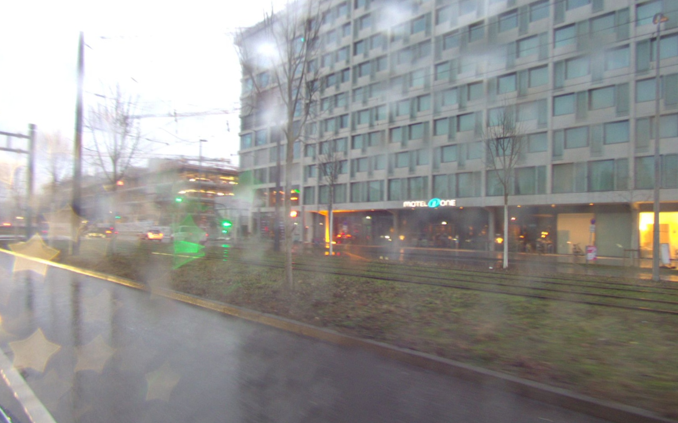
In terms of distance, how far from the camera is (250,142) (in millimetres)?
69911

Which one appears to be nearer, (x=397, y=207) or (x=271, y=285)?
(x=271, y=285)

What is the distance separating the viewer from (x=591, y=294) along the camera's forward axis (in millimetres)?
9276

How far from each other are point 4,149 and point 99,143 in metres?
15.0

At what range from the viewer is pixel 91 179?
48.7 feet

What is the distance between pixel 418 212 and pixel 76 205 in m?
34.2

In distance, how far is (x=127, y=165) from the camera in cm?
1572

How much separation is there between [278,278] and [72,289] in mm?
4749

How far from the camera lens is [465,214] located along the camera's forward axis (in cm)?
4220

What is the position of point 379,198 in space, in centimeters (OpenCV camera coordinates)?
(469, -143, 4748)

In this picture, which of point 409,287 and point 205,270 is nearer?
point 409,287

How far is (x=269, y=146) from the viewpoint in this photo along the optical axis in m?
66.0

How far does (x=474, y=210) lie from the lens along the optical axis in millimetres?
41631

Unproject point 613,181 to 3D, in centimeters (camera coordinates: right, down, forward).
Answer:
(2105, -222, 3172)

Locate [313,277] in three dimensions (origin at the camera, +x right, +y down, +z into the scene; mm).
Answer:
(-688, 1768, 11419)

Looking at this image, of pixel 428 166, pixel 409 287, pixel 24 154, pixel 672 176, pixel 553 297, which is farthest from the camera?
pixel 428 166

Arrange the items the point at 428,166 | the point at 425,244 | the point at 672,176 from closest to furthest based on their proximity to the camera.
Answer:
the point at 672,176 → the point at 428,166 → the point at 425,244

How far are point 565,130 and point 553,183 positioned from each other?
13.9 feet

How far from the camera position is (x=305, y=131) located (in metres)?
9.13

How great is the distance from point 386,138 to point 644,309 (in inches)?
1612

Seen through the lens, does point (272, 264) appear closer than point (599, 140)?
Yes

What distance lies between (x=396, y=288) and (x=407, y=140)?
37.5m

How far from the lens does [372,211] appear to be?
50.6 metres
